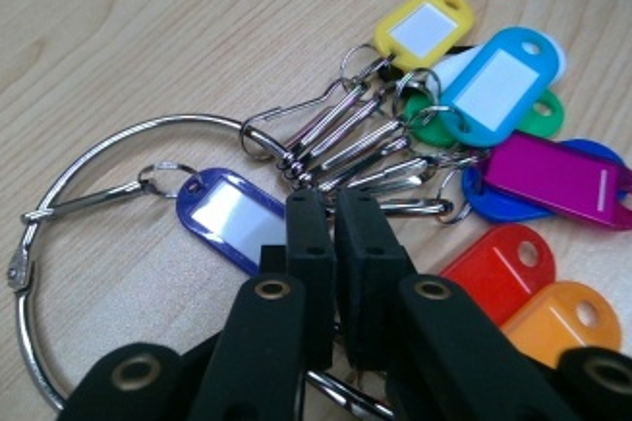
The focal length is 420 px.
<question>Of the left or right border of the picture, which does the yellow tag seen at x=424, y=28 sit nearer to?
a. right
b. left</question>
<answer>a</answer>
<question>Is the strip of image to the left of the yellow tag seen at x=424, y=28 wider than the strip to its right?
a. yes
b. no</question>
<answer>a</answer>
<question>Assuming grippers parked at each side edge of the image and the closer one picks things up, will the right gripper pick up the orange tag seen at x=561, y=321?
a. no
b. yes</question>
<answer>b</answer>
<question>If an object sitting exactly at the photo's centre swapped places with the magenta tag seen at x=565, y=178, which way would the magenta tag seen at x=565, y=178 move, right or left?
a. right
b. left</question>
<answer>b</answer>
<question>Suppose a fan blew on the red tag seen at x=499, y=275 from the side that faces the centre of the picture. Which way would it get pushed, left or right?
a. right
b. left</question>
<answer>a</answer>
